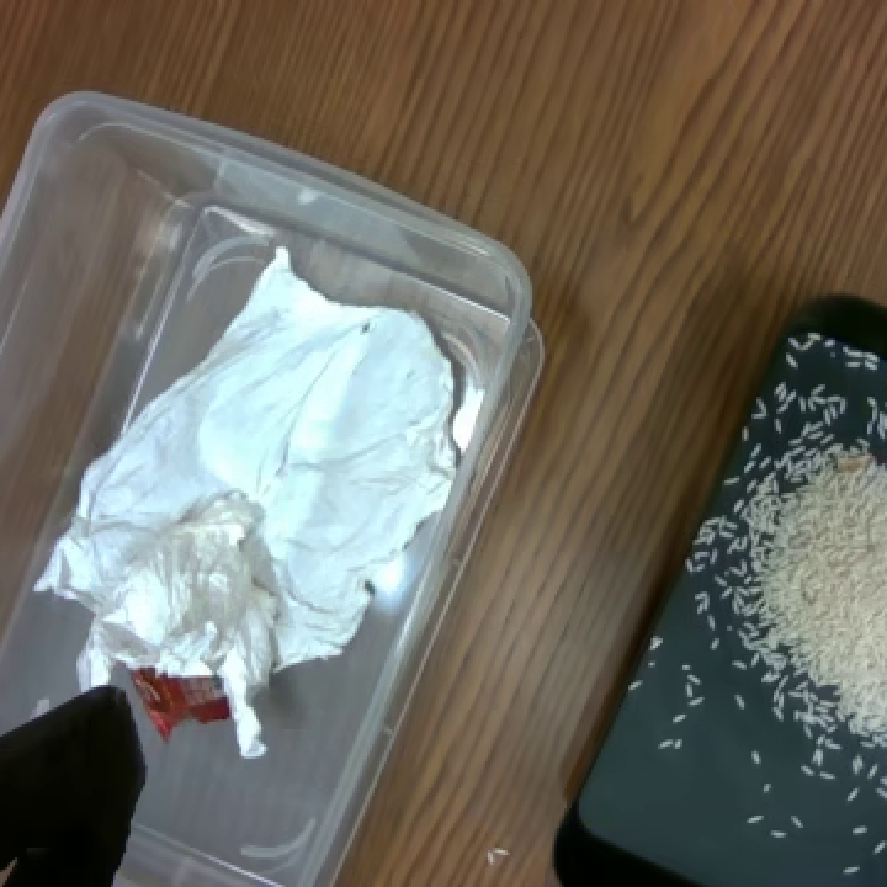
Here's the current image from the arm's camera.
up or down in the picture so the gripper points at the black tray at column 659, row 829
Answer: down
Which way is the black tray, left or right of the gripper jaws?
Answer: right
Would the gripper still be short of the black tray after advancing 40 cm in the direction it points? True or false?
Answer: false
